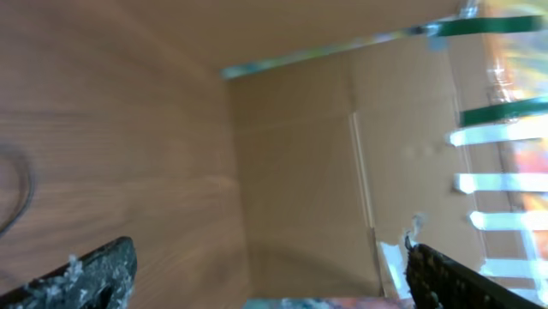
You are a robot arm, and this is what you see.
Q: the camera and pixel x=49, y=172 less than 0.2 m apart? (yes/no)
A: No.
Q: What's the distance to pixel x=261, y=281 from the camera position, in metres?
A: 0.988 m.
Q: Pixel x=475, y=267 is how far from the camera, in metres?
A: 0.806 m.
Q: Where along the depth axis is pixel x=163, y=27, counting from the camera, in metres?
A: 0.685 m.
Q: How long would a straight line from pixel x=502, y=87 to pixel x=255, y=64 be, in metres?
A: 0.765 m.
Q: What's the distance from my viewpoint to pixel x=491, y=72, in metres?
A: 0.810 m.
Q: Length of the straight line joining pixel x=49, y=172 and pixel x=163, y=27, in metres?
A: 0.455 m.
